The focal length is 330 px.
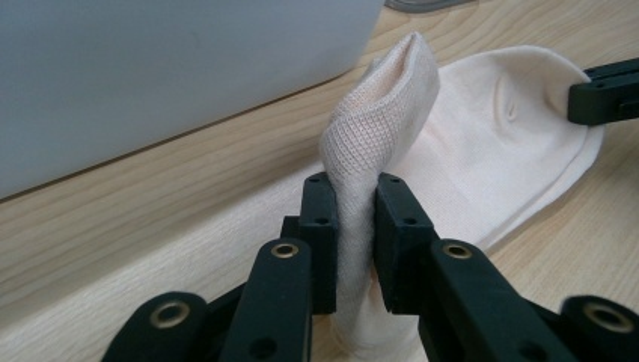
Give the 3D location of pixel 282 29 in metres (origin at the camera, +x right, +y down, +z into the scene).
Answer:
(-0.015, -0.060, 0.129)

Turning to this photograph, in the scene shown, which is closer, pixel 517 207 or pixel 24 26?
pixel 24 26

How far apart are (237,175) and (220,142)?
2.0 cm

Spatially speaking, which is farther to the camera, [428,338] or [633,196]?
[633,196]

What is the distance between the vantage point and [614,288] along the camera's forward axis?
0.487 ft

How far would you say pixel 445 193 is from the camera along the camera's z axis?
0.471ft

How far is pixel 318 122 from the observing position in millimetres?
169

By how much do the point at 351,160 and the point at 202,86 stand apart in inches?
2.81

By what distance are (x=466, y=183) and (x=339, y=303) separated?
3.62 inches

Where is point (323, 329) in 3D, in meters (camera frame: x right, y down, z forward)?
(0.001, 0.043, 0.095)

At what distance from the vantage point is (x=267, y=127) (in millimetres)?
161

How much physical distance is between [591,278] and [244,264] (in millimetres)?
156

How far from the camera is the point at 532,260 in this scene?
0.15m

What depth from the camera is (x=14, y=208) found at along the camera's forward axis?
0.383 ft

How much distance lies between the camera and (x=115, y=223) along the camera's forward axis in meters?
0.12

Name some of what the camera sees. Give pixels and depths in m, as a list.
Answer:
- cream sock (392,151): 0.111 m

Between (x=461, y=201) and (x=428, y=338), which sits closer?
(x=428, y=338)

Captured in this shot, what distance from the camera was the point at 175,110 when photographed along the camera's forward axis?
13.0 cm
